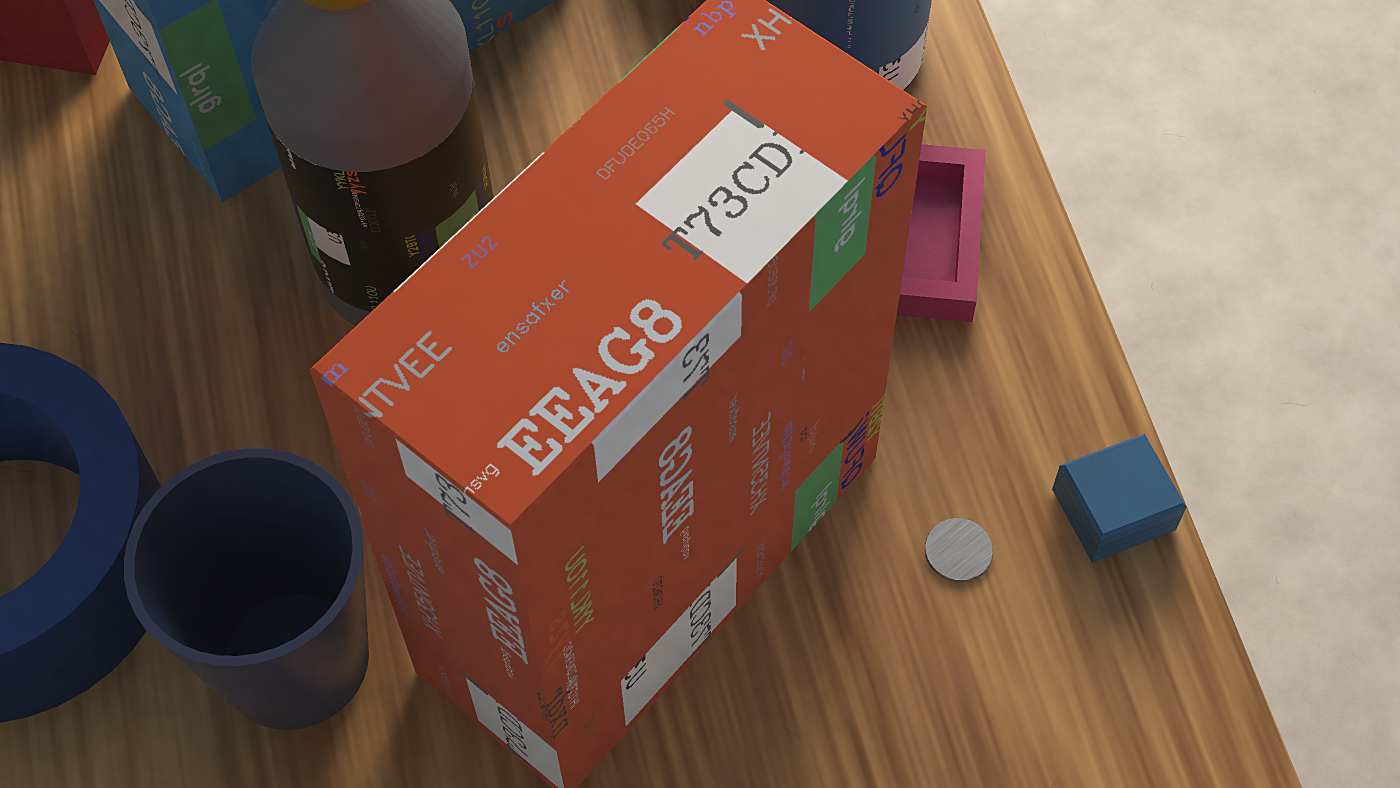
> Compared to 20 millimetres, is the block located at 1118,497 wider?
yes
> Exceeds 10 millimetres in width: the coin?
yes
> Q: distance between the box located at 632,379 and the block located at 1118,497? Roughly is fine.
239 millimetres
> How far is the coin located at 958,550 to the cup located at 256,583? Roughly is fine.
227 millimetres
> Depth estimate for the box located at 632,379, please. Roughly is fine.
486 millimetres
